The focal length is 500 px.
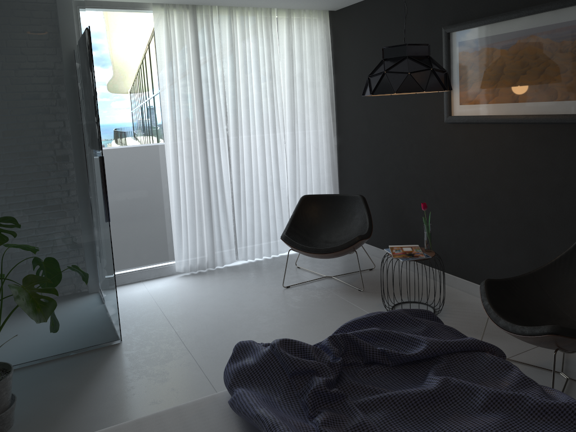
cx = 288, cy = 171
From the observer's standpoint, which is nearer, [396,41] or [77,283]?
[77,283]

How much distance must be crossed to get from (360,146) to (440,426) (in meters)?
3.61

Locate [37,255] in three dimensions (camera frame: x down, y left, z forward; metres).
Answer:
(0.52, 1.56, 3.10)

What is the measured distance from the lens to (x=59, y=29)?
120 inches

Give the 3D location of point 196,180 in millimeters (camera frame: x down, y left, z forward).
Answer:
(87, 871, 4704)

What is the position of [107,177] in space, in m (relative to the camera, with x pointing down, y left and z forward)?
(0.05, 1.61, 4.45)

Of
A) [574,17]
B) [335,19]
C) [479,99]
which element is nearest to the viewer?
[574,17]

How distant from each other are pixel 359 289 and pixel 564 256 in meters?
1.62

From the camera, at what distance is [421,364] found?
1.82 meters

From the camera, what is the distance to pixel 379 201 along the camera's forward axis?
479cm

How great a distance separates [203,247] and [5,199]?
2.05m

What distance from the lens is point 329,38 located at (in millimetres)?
5191

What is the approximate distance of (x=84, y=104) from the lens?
10.3ft

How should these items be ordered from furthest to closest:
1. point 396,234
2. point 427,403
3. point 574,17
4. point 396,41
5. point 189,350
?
point 396,234, point 396,41, point 189,350, point 574,17, point 427,403

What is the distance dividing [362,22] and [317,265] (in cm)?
236

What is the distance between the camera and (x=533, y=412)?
4.98 ft

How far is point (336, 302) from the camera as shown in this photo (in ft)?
12.7

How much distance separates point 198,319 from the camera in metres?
3.68

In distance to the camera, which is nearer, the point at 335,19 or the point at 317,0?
the point at 317,0

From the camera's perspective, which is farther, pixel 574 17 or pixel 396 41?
pixel 396 41

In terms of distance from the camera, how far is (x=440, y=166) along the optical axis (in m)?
4.01

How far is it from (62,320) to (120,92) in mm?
2072

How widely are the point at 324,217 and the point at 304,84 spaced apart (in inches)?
54.9
